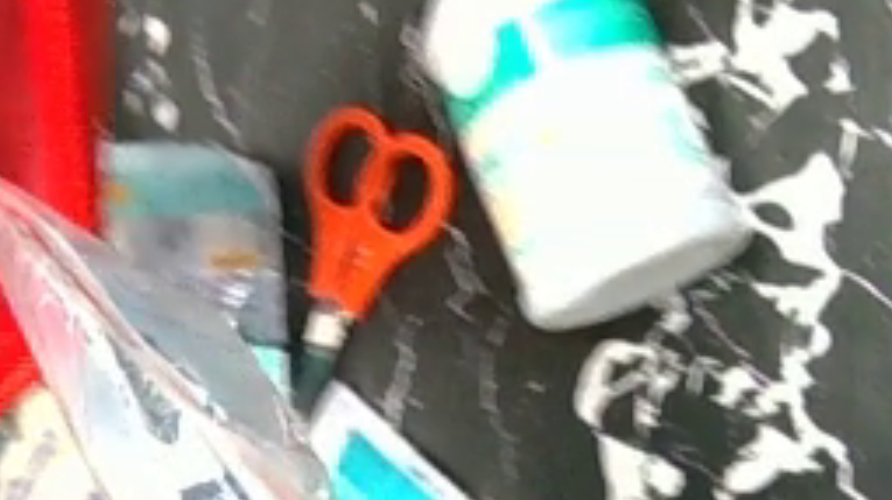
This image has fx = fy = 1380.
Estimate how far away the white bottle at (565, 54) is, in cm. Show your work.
Real span ≈ 4.2 cm
Edges: (448, 110), (648, 16)
Apparent span = √((648 − 448)² + (110 − 16)²) = 221 px
Depth = focal length × real span / apparent span = 1380 × 4.2 / 221 = 26.2 cm
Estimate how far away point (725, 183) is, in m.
0.26
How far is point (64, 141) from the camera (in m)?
0.19
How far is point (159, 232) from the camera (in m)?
0.36
